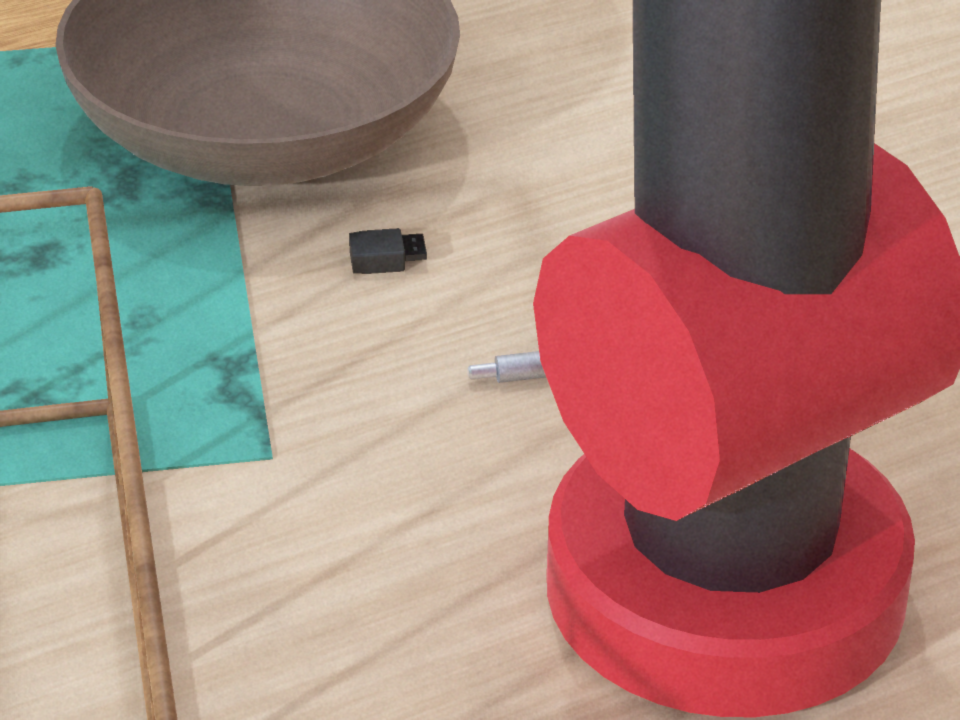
The plug at (384,250) and pixel (855,274): which of them is farther from the lens?
The plug at (384,250).
Work out how far the bowl at (257,80) is from the camera's viewpoint. Use cm. Round it. Spell it out.
One hundred fifteen centimetres.
camera to pixel (819,18) distance pls
Use cm. Round it. Spell it out.
Seventy-four centimetres.
What distance is there between pixel (819,18) and the bowl at (257,80) (cm)? Round it. Spell it out.
Forty-five centimetres.
What's nearer the camera in this picture, pixel (830,397) or pixel (954,218)?
Pixel (830,397).
